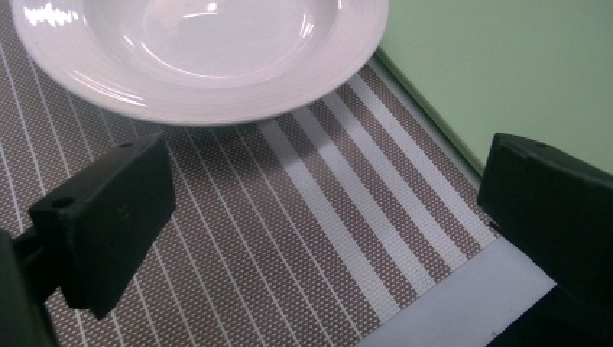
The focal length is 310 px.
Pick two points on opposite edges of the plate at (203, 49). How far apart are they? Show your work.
Actual span ≈ 15.8 cm
Opposite edges: (36, 62), (365, 62)
Span in pixels = 365 - 36 = 329 px
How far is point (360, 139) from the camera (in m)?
0.187
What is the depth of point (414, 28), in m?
0.233
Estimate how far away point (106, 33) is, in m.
0.182
